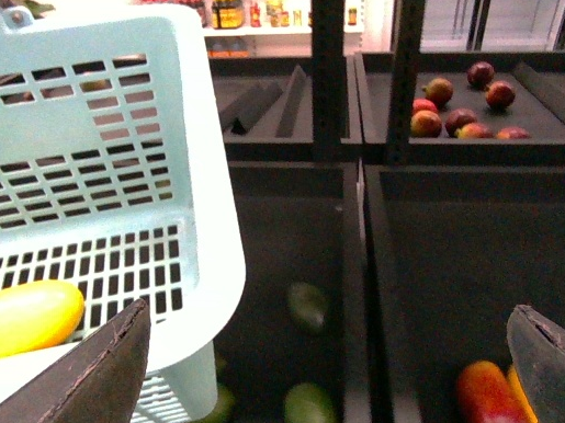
**How far apart, point to point, are the point at (304, 413) and the point at (49, 208), in cm? Leave out the unit.**
31.8

**Along the viewing direction, how far away is the point at (49, 208), in cm? Leave out the unit.**
40.7

**Give the depth of the point at (136, 296) relative to the camera. Measure in cm. Leave out the unit.**
37.1

**Quick one: depth of the point at (146, 8), in cm? Leave out the unit.**
32.0

**How far is the point at (338, 182) from where the picture was taken, in cm? Leave out the unit.**
83.9

**Find the distance between the point at (304, 413) and the camera. Measure in cm. Leave out the unit.**
43.9

**Report the depth value at the point at (91, 421). Measure in cm. Leave out the unit.**
7.6

